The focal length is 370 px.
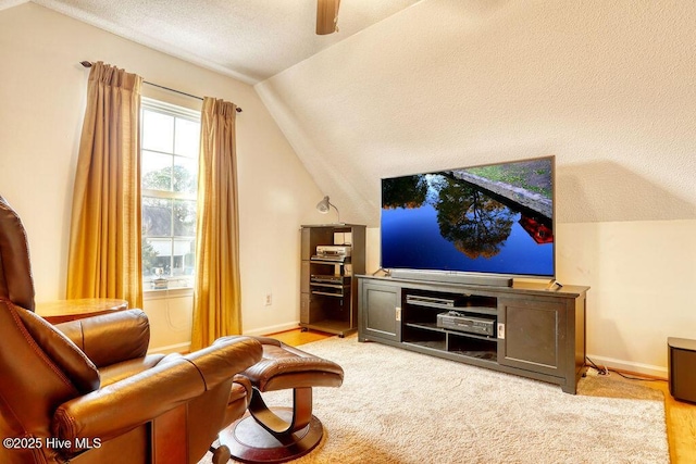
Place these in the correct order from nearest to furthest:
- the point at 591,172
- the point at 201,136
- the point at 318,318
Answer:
the point at 591,172
the point at 201,136
the point at 318,318

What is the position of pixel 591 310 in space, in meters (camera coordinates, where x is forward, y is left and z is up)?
(2.96, -1.94, -0.62)

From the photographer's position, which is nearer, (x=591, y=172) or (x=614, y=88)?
(x=614, y=88)

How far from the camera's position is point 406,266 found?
11.3ft

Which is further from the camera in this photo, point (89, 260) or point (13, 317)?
point (89, 260)

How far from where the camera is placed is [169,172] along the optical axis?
326cm

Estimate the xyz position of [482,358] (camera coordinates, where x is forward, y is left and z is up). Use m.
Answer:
(2.83, -1.02, -0.96)

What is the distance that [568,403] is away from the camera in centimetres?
224

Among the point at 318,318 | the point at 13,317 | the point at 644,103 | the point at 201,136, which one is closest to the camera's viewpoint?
the point at 13,317

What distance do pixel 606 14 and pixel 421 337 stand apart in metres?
2.63

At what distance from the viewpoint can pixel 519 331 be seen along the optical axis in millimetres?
2623

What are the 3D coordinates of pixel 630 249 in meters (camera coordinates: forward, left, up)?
(2.81, -2.13, -0.13)

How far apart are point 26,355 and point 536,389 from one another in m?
2.64

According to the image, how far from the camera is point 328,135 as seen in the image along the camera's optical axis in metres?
3.78

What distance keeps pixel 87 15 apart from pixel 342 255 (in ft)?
9.23

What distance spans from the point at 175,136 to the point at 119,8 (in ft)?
3.35

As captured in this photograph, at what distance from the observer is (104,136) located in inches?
105

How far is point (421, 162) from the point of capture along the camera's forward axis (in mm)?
3527

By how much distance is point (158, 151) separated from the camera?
318 centimetres

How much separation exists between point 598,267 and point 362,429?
7.46 feet

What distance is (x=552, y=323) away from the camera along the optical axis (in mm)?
2477

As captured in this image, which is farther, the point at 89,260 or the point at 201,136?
the point at 201,136

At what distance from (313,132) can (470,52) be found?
177 centimetres
